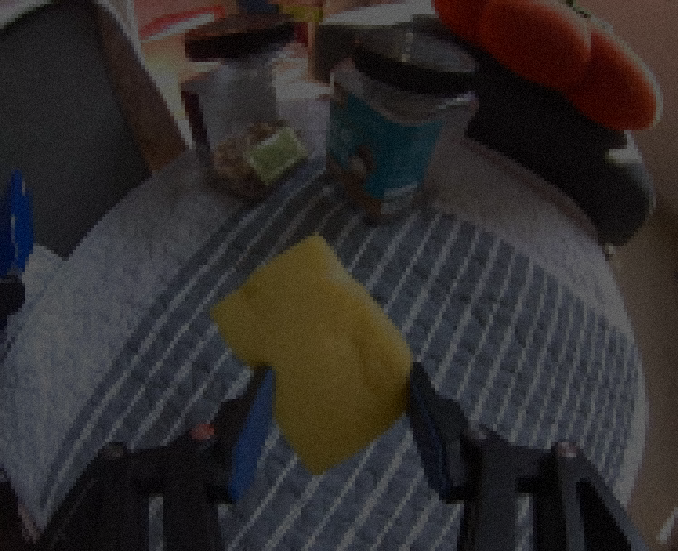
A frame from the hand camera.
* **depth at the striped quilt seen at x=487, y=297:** 246 millimeters
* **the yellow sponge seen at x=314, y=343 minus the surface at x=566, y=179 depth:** -159 millimeters
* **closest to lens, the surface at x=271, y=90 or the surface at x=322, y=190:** the surface at x=271, y=90
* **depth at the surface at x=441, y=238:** 268 millimeters
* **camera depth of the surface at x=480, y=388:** 211 millimeters
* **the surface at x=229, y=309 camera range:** 121 millimeters
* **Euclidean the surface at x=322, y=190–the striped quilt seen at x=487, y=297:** 197 millimeters
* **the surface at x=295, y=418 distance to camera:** 107 millimeters
